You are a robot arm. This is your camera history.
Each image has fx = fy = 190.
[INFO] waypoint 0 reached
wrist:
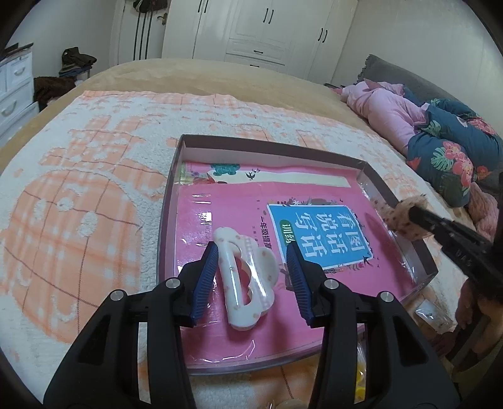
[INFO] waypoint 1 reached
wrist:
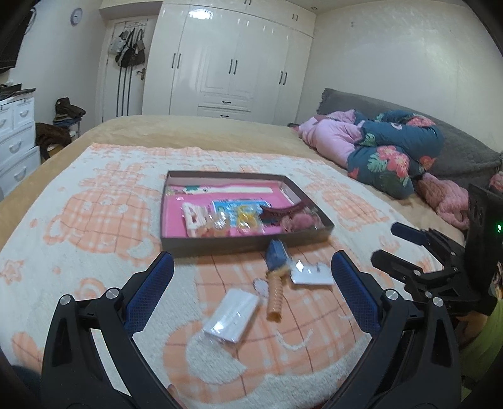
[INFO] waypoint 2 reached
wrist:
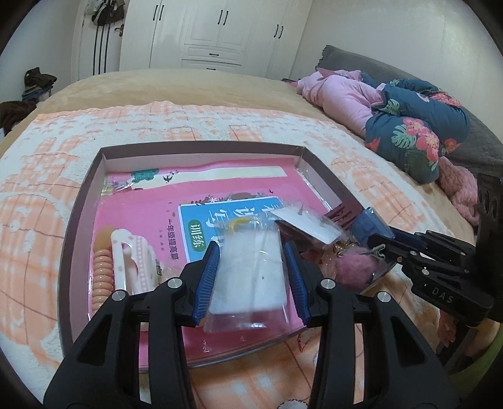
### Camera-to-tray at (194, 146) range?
9.2 inches

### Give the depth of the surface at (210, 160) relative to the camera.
9.9 inches

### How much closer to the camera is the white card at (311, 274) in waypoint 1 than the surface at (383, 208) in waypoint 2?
1.5 inches

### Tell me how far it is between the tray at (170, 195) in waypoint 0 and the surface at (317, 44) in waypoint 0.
114.1 inches

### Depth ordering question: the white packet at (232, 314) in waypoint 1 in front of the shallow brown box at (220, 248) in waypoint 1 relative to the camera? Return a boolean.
true

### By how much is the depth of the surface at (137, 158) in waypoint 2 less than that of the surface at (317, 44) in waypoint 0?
66.2 inches

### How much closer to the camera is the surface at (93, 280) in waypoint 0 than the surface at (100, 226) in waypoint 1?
5.9 inches

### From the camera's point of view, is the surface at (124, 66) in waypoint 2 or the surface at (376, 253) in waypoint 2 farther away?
the surface at (124, 66) in waypoint 2

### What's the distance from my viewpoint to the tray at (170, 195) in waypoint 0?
6.0 inches

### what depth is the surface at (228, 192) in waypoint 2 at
9.1 inches

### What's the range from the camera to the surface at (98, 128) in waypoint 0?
9.5 inches

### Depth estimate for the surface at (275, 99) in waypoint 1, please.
106.1 inches

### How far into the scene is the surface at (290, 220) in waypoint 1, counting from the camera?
13.6 inches

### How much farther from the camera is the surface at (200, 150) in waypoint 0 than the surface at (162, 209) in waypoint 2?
1.6 inches

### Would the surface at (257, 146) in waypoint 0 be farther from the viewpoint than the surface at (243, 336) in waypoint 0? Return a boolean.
true

